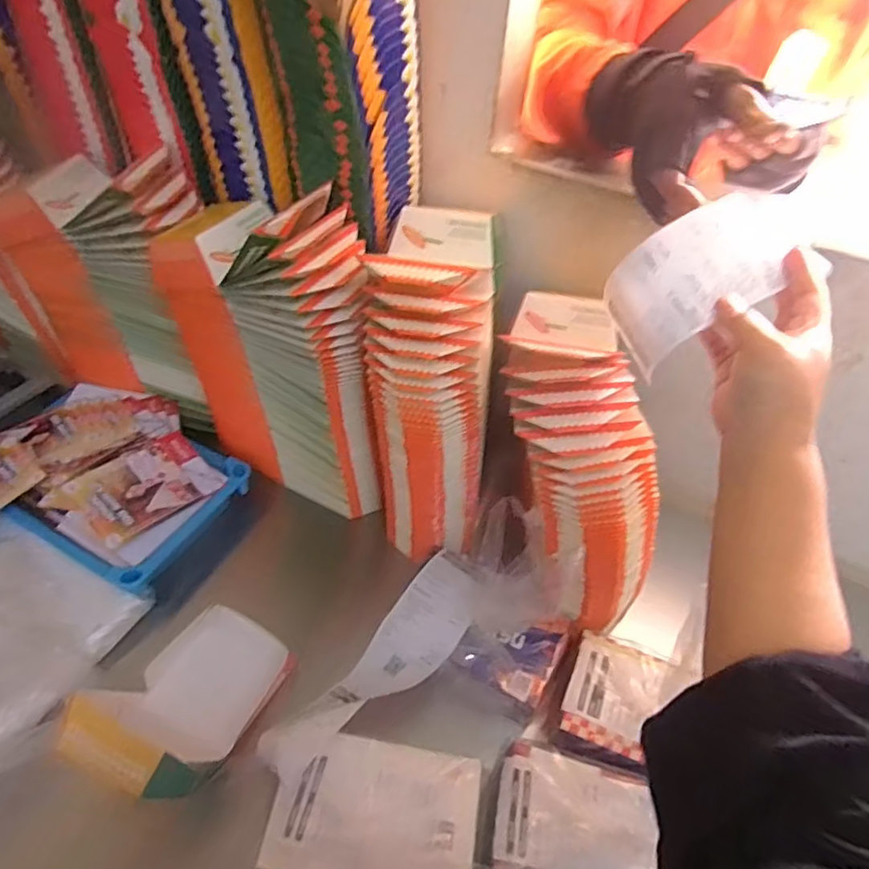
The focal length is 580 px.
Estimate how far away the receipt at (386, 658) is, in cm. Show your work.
Endpoints: (470, 576), (279, 776)
Real span ≈ 28.4 cm
Span in the image = √((470 − 279)² + (776 − 576)²) = 277 px
Depth = focal length × real span ÷ span in the image = 580 × 28.4 ÷ 277 = 59.5 cm
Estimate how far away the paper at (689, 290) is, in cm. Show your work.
Endpoints: (617, 330), (798, 207)
Real span ≈ 15.7 cm
Span in the image = √((798 − 617)² + (330 − 207)²) = 219 px
Depth = focal length × real span ÷ span in the image = 580 × 15.7 ÷ 219 = 41.6 cm
